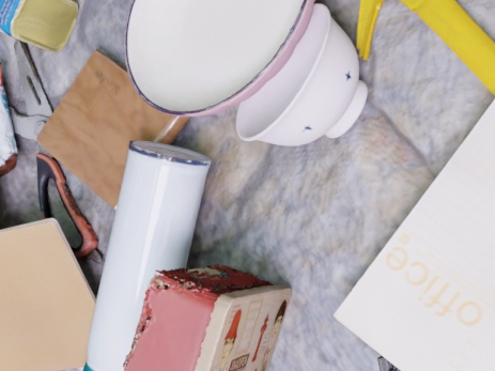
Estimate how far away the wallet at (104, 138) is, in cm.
84.3
